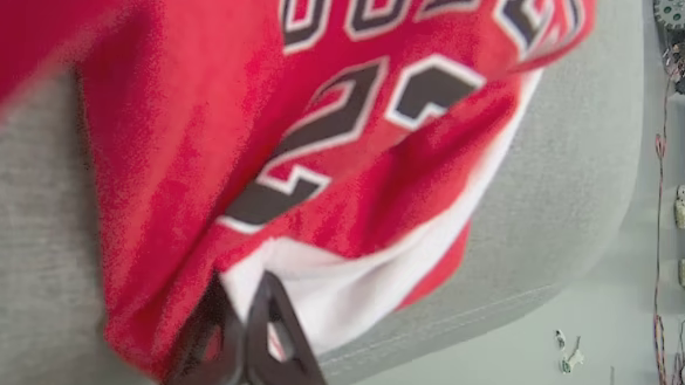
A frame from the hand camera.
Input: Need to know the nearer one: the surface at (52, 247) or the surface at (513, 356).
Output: The surface at (52, 247).
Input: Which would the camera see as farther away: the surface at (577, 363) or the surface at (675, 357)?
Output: The surface at (675, 357).
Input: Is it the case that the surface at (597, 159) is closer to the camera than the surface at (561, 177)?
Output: No.
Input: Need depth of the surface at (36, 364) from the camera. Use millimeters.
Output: About 74 mm.
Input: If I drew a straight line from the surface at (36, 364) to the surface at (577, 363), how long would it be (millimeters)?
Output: About 1460 mm.
